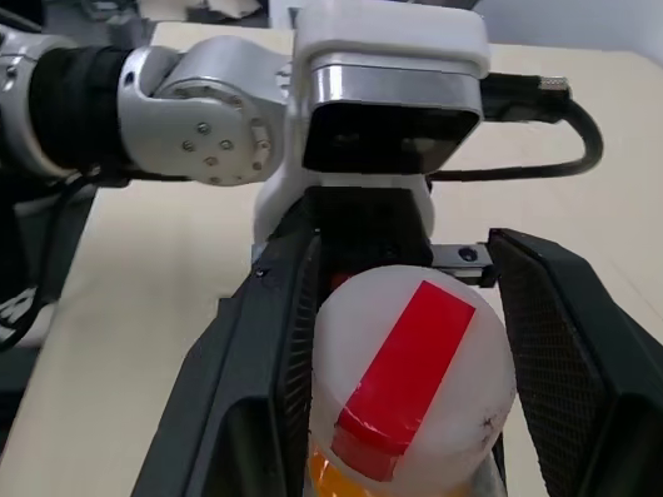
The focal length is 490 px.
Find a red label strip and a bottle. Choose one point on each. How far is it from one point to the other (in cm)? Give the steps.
Red label strip: pixel (382, 416), depth ≈ 7.9 cm
Bottle: pixel (413, 386), depth ≈ 8.2 cm
Offset across the image ≈ 0.6 cm
Depth offset = 8.2 - 7.9 = 0.3 cm
Straight-line distance = √(offset across the image² + depth offset²) = √(0.6² + 0.3²) = 0.7 cm
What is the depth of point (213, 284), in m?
0.314
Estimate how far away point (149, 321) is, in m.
0.286
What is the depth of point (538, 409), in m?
0.083
